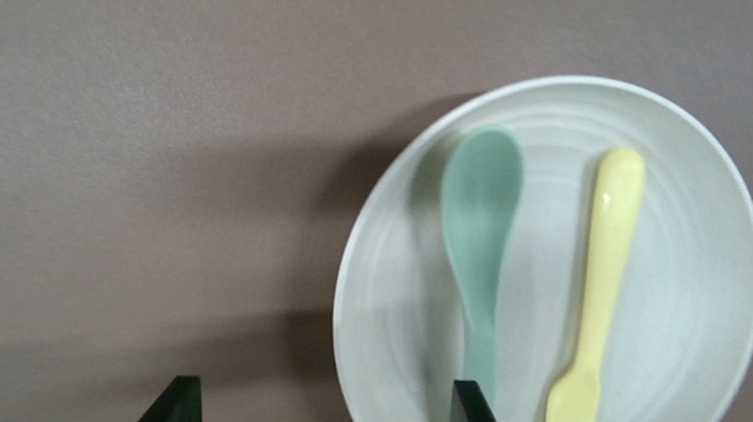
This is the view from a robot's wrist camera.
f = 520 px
Sliding the fork near (619, 185) straight sideways out of the frame, which way is the longer trip, left or right? Answer in JSON.
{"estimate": "left"}
Reading the image from left to right, which do you come to first, the spoon near (483, 175) or the fork near (619, 185)? Answer in JSON.
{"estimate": "the spoon"}
Which way should the camera turn, left or right, for the round off-white plate near (691, 302) to leave the frame before whatever is at the centre of the current view does? Answer in JSON.
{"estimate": "left"}
